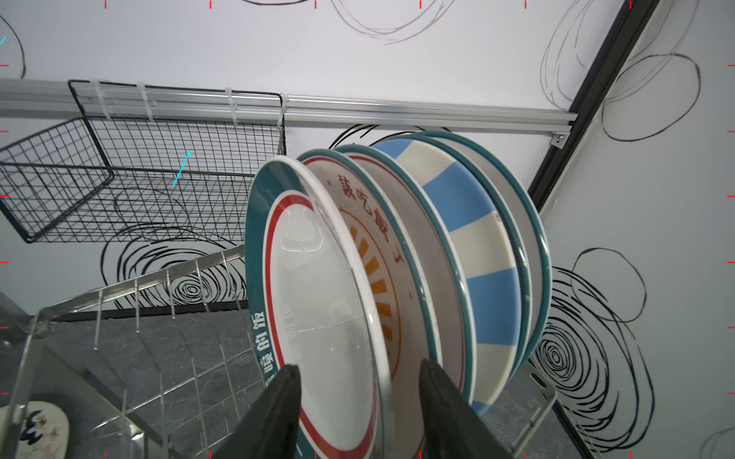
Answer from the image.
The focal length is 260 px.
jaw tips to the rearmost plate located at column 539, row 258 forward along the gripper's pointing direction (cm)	5.8
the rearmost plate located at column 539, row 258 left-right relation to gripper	right
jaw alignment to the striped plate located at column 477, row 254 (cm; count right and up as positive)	(6.5, 1.4)
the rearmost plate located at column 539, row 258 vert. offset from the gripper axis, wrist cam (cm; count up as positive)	0.8
